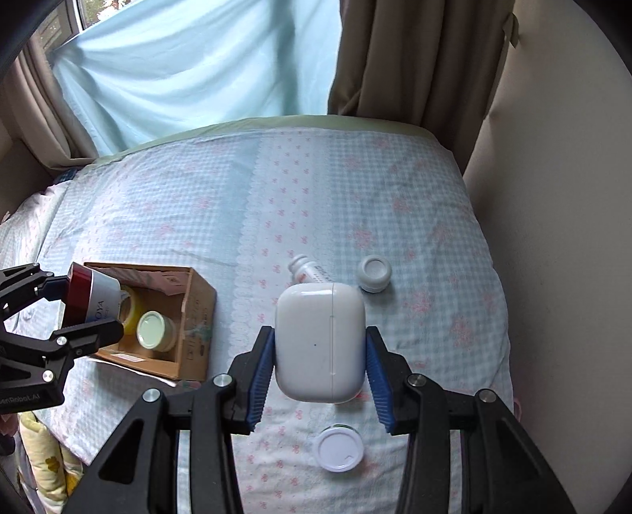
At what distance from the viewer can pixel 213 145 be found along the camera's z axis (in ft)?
2.000

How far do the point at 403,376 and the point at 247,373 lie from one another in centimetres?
5.3

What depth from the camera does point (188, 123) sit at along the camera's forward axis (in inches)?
33.78

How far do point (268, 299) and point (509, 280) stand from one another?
2.002 ft

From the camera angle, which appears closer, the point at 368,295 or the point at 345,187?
the point at 368,295

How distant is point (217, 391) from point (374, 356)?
57mm

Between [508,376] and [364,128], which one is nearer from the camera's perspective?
[508,376]

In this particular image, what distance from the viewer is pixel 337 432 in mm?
260

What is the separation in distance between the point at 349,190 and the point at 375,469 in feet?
1.709

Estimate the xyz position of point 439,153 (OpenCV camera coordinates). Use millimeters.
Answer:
(339, -291, 577)

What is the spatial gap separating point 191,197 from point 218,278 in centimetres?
23.8

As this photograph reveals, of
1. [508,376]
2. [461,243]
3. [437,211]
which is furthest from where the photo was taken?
[437,211]

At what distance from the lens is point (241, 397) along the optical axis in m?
0.064

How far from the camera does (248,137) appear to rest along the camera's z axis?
2.006 feet

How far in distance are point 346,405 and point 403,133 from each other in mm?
676

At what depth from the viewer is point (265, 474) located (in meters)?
0.261

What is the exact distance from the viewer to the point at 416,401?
6.3 cm

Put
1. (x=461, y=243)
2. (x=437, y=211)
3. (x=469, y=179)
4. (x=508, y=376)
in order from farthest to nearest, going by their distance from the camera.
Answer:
(x=469, y=179), (x=437, y=211), (x=461, y=243), (x=508, y=376)

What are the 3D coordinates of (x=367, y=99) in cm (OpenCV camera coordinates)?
(15.0, -47.0, 60.9)

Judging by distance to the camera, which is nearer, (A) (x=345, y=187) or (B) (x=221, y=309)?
(B) (x=221, y=309)

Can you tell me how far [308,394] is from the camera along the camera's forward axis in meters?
0.091

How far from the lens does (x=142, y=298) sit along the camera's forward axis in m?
0.404

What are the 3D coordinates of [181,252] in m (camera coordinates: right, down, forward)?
(-0.277, -0.012, 0.454)
